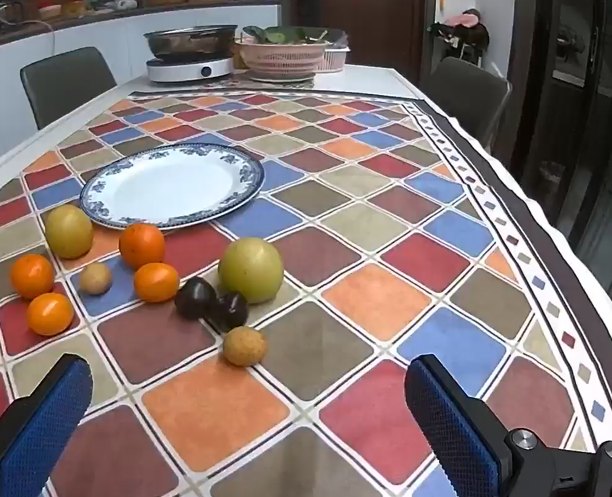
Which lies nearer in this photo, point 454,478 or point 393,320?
point 454,478

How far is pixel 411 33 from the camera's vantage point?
7.219 ft

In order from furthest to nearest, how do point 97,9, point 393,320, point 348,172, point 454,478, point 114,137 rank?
1. point 97,9
2. point 114,137
3. point 348,172
4. point 393,320
5. point 454,478

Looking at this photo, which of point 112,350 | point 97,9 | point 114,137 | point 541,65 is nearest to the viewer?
point 112,350

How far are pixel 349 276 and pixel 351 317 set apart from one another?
0.154 feet

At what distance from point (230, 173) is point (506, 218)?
0.341 m

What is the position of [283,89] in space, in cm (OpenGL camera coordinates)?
(-4.4, 37.9, -85.2)

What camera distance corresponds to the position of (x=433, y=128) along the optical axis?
67.1 cm

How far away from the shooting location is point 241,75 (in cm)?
99.7

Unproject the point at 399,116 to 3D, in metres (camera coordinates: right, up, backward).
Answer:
(0.193, 0.259, -0.714)

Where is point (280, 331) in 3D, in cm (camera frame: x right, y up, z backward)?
(-1.7, -5.8, -26.3)

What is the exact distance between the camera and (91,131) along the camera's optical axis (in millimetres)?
609

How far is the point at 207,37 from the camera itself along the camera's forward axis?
821mm

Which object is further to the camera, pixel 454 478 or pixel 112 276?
pixel 112 276

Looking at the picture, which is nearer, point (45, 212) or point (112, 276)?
point (112, 276)

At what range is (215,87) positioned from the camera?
2.833ft

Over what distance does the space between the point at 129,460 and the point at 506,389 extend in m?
0.244

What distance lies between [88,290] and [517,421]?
329 millimetres

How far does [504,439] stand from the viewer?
0.231 feet

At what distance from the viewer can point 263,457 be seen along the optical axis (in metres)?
0.185

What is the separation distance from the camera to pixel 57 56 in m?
0.849

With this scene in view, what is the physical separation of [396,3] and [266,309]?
253.2cm

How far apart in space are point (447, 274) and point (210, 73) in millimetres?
803
